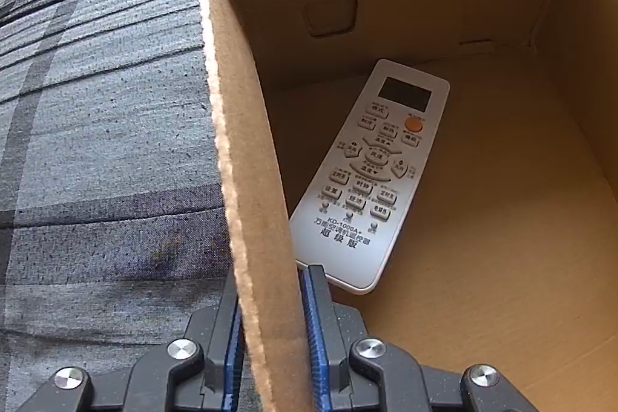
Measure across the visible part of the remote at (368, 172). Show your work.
True size ~ 4.7 cm
Endpoints: (326, 154), (414, 193)
Size in the image = sqrt((414 - 326)**2 + (193 - 154)**2) = 96 px
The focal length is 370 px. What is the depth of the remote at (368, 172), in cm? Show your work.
Distance = focal length * true size / size in the image = 370 * 4.7 / 96 = 18.1 cm
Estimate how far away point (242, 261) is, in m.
0.072
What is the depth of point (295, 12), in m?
0.174
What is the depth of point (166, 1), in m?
0.280
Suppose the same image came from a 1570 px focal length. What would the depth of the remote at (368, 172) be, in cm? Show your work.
Distance = focal length * true size / size in the image = 1570 * 4.7 / 96 = 76.9 cm
